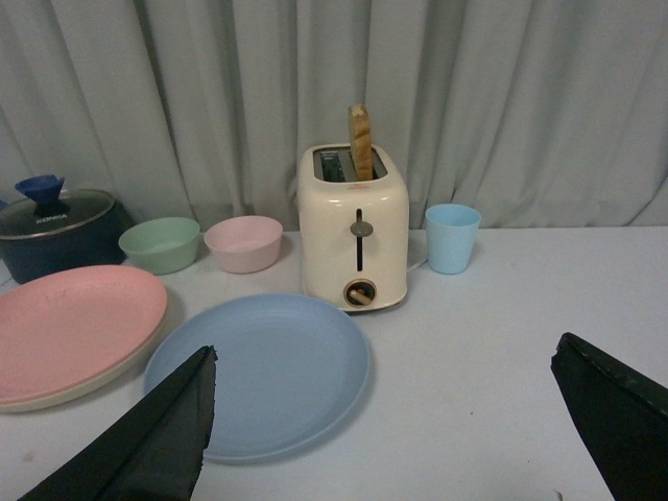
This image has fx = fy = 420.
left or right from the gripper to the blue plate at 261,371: Left
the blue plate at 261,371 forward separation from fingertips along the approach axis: 9.6 inches
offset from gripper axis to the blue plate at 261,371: Left 3.4 inches / down 10.1 inches
